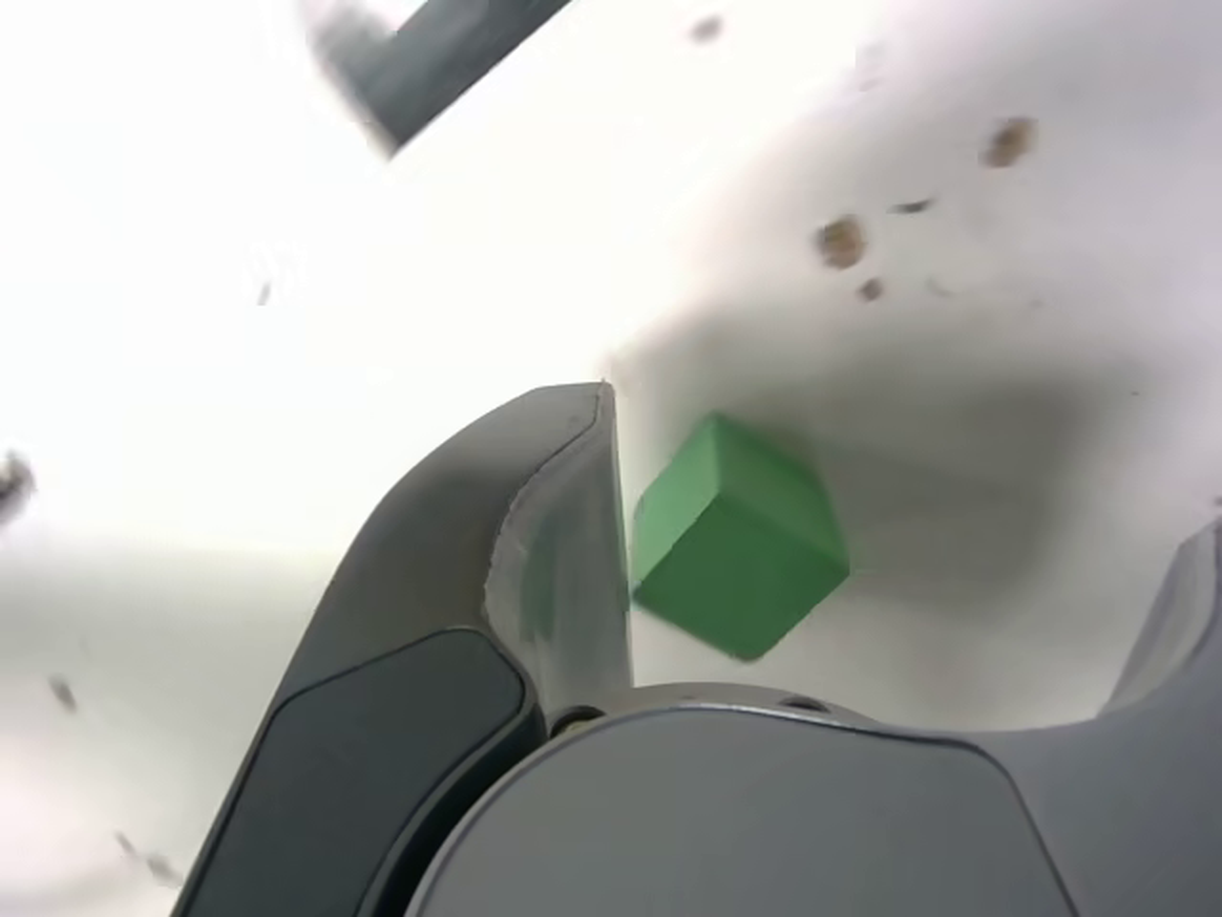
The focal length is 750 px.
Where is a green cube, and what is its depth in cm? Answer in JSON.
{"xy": [739, 553], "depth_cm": 17.6}
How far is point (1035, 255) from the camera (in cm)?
17.5
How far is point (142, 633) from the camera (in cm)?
26.3
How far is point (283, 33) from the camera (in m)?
0.16
